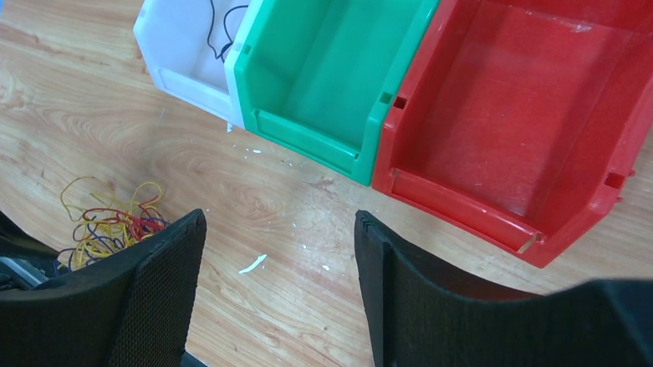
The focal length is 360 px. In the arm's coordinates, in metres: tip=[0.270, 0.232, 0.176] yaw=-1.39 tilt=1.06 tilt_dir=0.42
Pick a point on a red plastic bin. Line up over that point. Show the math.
Red plastic bin: at (518, 121)
Spot straight below the gripper: (366, 222)
Gap right in the picture ≈ 0.114 m
Gap up in the picture ≈ 0.073 m
Picture right, in the arm's axes = (cos(yaw), sin(yaw)) = (cos(-1.39), sin(-1.39)) = (0.180, -0.984)
Picture up, in the arm's axes = (-sin(yaw), cos(yaw)) = (0.984, 0.180)
Move = gap right × picture right + gap up × picture up = 0.114 × (0.180, -0.984) + 0.073 × (0.984, 0.180) = (0.092, -0.099) m
Target = tip + move = (0.270, 0.232) + (0.092, -0.099) = (0.362, 0.133) m
Distance to move = √(0.092² + (-0.099)²) = 0.135 m
Lined up before moving (within 0.02 m)? 0.135 ≥ 0.02, so no
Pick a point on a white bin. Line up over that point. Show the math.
White bin: at (174, 21)
Spot straight below the gripper: (366, 222)
Gap right in the picture ≈ -0.167 m
Gap up in the picture ≈ 0.188 m
Picture right, in the arm's axes = (cos(yaw), sin(yaw)) = (cos(-1.39), sin(-1.39)) = (0.180, -0.984)
Picture up, in the arm's axes = (-sin(yaw), cos(yaw)) = (0.984, 0.180)
Move = gap right × picture right + gap up × picture up = -0.167 × (0.180, -0.984) + 0.188 × (0.984, 0.180) = (0.155, 0.198) m
Target = tip + move = (0.270, 0.232) + (0.155, 0.198) = (0.425, 0.430) m
Distance to move = √(0.155² + 0.198²) = 0.251 m
Lined up before moving (within 0.02 m)? 0.251 ≥ 0.02, so no
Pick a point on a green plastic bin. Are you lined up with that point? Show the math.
Green plastic bin: at (339, 28)
Spot straight below the gripper: (366, 222)
Gap right in the picture ≈ -0.019 m
Gap up in the picture ≈ 0.172 m
Picture right, in the arm's axes = (cos(yaw), sin(yaw)) = (cos(-1.39), sin(-1.39)) = (0.180, -0.984)
Picture up, in the arm's axes = (-sin(yaw), cos(yaw)) = (0.984, 0.180)
Move = gap right × picture right + gap up × picture up = -0.019 × (0.180, -0.984) + 0.172 × (0.984, 0.180) = (0.166, 0.050) m
Target = tip + move = (0.270, 0.232) + (0.166, 0.050) = (0.436, 0.282) m
Distance to move = √(0.166² + 0.050²) = 0.173 m
Lined up (within 0.02 m)? 0.173 ≥ 0.02, so no
